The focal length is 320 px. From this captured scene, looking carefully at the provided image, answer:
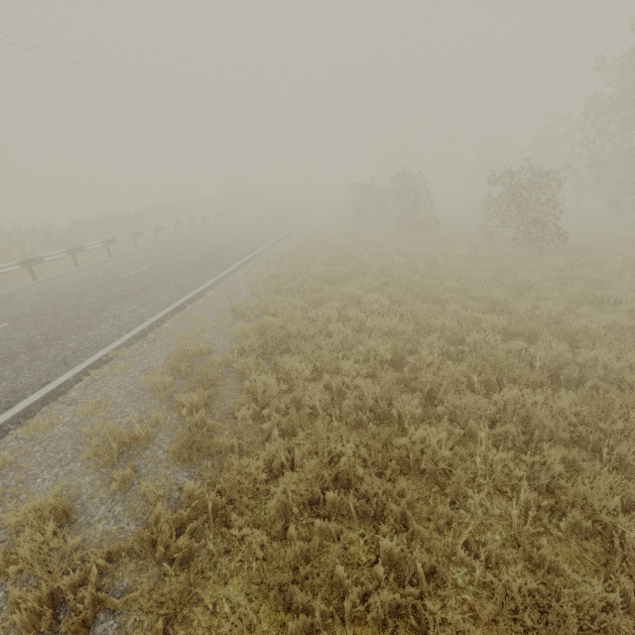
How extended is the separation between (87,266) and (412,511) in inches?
639

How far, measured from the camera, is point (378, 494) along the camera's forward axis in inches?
141

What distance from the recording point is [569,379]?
5.75 meters

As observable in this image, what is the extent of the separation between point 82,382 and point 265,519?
472 centimetres

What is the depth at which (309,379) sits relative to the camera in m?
5.96

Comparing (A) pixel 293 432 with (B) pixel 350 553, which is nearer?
(B) pixel 350 553

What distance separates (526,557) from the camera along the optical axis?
128 inches

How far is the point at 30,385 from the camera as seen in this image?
5852mm

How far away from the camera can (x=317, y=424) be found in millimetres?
4352

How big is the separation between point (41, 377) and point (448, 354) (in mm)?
8066

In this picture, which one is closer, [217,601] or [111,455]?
[217,601]

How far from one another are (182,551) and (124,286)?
9954 mm

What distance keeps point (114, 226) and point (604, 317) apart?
2315cm

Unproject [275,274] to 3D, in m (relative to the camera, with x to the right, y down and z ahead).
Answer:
(-1.58, -1.62, 11.91)

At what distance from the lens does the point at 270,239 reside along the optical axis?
1858 centimetres

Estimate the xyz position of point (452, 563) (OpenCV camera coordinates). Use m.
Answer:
(1.40, 2.53, 3.27)

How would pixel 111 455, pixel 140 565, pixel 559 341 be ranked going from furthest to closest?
pixel 559 341
pixel 111 455
pixel 140 565

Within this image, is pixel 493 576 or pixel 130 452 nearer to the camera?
pixel 493 576

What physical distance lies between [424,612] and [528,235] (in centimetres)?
1602

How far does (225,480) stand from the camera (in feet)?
13.1

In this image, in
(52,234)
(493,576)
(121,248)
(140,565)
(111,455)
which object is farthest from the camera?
(121,248)
